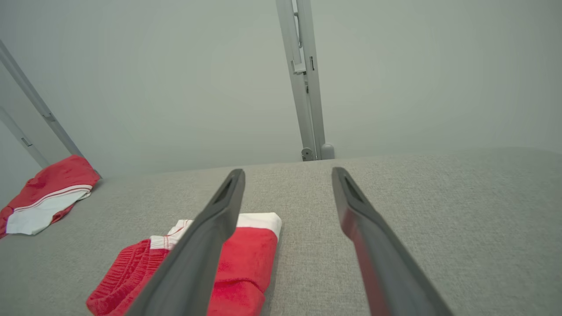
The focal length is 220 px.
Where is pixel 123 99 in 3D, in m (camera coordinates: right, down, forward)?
(-0.538, -0.196, 0.726)

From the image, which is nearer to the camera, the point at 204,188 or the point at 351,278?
the point at 351,278

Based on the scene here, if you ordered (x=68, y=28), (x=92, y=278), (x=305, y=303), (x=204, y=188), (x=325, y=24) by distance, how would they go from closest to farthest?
(x=305, y=303) < (x=92, y=278) < (x=204, y=188) < (x=325, y=24) < (x=68, y=28)

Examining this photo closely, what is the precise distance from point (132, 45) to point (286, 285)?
2.467 ft

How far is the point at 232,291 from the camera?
18.4 cm

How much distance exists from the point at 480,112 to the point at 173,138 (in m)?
0.94

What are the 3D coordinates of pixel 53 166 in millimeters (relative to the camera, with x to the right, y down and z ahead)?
(-537, 21, 489)

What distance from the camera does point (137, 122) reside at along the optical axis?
76.7 centimetres

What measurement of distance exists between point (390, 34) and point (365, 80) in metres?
0.11

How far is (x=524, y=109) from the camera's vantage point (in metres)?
0.52

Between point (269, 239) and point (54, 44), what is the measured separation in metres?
0.95

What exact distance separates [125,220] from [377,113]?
0.63 meters

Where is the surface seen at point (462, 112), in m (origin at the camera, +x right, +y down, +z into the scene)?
(0.476, -0.117, 0.557)

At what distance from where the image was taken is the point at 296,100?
62.8 centimetres

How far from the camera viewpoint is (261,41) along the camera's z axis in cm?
55.6

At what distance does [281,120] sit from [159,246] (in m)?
0.50

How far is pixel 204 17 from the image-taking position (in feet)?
1.80

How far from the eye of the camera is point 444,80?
527 mm

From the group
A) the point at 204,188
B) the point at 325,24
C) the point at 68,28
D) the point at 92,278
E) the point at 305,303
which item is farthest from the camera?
the point at 68,28

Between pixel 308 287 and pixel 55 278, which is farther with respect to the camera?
pixel 55 278

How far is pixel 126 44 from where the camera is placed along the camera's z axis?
2.034ft

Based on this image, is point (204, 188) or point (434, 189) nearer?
point (434, 189)

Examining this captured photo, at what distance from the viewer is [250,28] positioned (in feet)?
1.79
